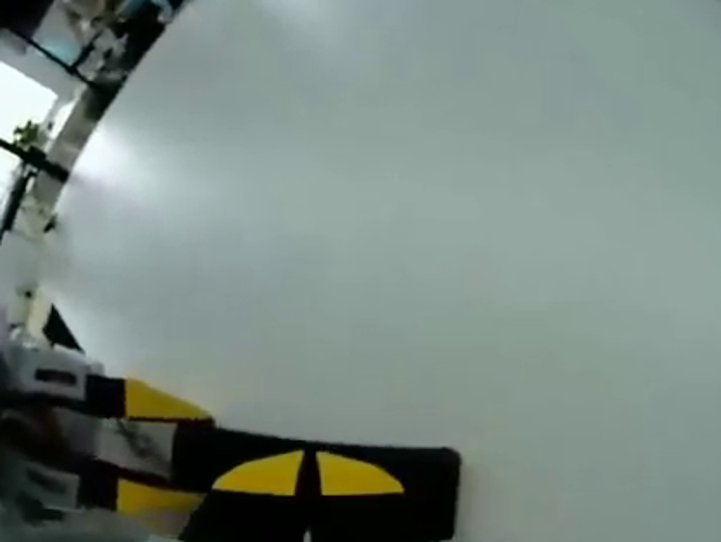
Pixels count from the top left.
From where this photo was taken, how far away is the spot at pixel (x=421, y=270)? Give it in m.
Around 0.154 m
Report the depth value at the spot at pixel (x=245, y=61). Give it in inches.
Around 12.7 in
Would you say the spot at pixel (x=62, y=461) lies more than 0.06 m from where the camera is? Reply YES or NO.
YES
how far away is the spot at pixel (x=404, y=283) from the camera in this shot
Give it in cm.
Around 15.5 cm
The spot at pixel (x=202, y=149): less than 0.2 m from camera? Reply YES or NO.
NO
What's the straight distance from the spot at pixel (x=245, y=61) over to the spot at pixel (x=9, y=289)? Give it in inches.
Around 150.8 in
